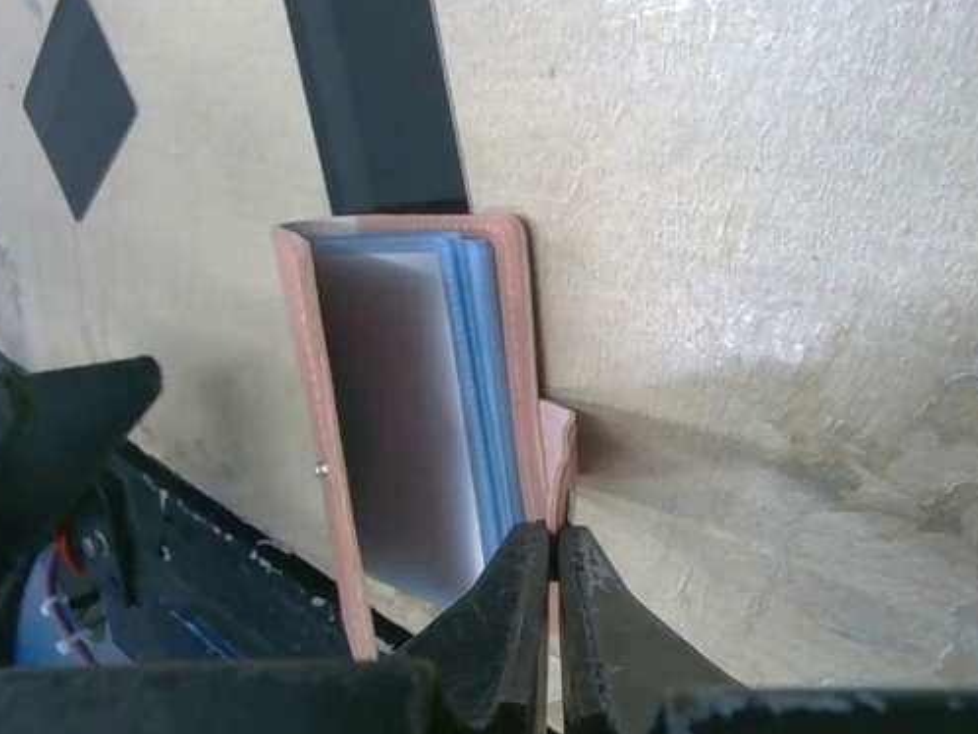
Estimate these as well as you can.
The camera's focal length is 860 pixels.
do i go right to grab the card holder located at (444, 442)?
no
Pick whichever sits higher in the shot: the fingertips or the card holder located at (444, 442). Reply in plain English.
In the shot, the card holder located at (444, 442) appears higher than the fingertips.
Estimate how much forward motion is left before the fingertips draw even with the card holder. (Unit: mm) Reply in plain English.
About 51 mm along the axis.
